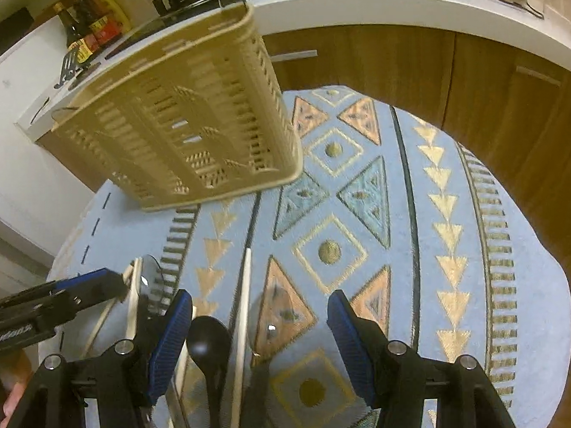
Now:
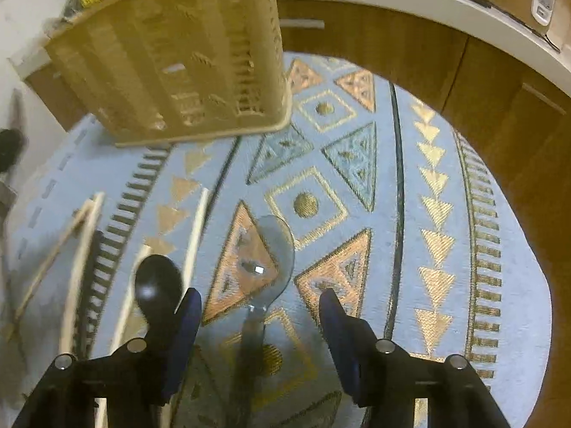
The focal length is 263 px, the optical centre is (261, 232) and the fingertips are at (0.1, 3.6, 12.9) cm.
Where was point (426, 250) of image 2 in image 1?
[442, 275]
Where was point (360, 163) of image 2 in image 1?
[374, 202]
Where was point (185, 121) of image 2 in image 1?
[206, 185]
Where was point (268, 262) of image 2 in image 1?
[302, 309]
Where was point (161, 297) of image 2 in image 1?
[213, 351]
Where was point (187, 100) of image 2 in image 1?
[201, 159]
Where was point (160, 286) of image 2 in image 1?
[211, 342]
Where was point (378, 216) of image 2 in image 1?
[395, 252]
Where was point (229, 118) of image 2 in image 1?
[246, 177]
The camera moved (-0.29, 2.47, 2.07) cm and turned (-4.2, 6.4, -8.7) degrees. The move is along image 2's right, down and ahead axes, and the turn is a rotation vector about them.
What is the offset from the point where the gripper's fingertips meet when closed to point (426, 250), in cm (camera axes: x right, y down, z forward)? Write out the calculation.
In image 1: (442, 275)
Lens distortion: too large to triangulate
Depth by eye ≈ 14.7 cm
Right of the camera ≈ 10.8 cm
Down from the camera ≈ 1.2 cm
From the fingertips = (right, down, depth) - fingertips = (10.8, 1.2, 14.7) - (0.1, 3.6, 12.9) = (10.7, -2.4, 1.8) cm
Between the fingers? no
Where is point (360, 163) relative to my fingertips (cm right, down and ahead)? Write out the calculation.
In image 1: (374, 202)
Lens distortion: too large to triangulate
Depth by eye ≈ 18.1 cm
Right of the camera ≈ 7.4 cm
Down from the camera ≈ -5.1 cm
From the fingertips = (right, down, depth) - fingertips = (7.4, -5.1, 18.1) - (0.1, 3.6, 12.9) = (7.3, -8.7, 5.2) cm
Between the fingers? no
